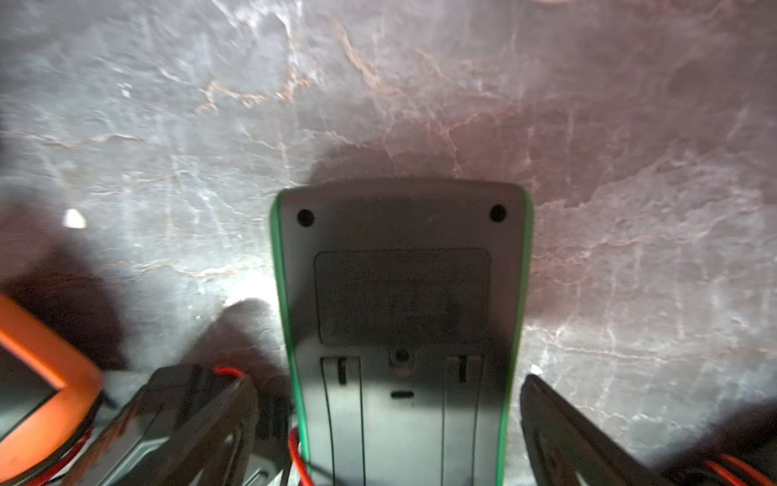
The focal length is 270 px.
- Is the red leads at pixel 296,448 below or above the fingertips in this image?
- The red leads at pixel 296,448 appears below the fingertips in the image.
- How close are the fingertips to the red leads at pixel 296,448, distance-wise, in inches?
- Looks like 1.8 inches.
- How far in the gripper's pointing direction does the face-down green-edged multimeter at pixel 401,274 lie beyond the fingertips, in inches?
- Roughly 0.5 inches.
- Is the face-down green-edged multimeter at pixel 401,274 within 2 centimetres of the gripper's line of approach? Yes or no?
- no
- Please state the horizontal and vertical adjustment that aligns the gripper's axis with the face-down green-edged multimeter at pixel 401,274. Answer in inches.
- Move 0.2 inches right and 1.5 inches up.
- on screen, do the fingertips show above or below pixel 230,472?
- In the picture, the fingertips are above pixel 230,472.
